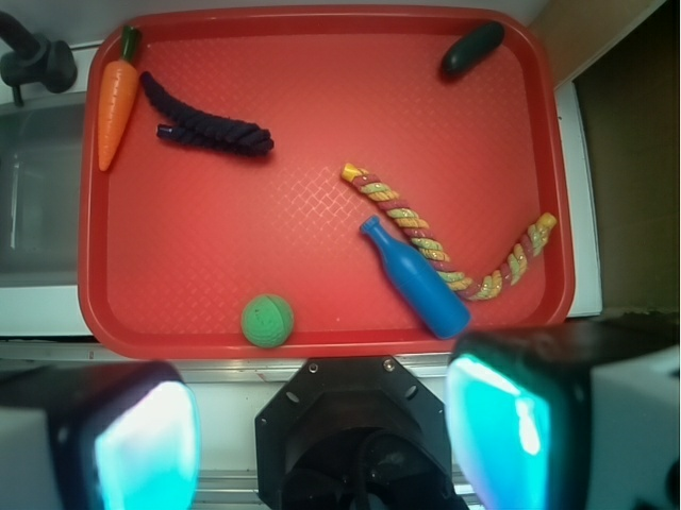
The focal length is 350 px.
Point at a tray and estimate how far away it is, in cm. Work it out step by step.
Position in the image: (318, 309)
Edge pixels: (81, 187), (562, 175)
Apparent size = sqrt((562 - 81)^2 + (187 - 175)^2) = 481 px
Physical size ≈ 41.1 cm
Depth = focal length * physical size / apparent size = 350 * 41.1 / 481 = 29.9 cm
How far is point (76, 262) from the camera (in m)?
0.296
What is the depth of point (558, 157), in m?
0.291
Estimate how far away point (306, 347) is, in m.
0.280
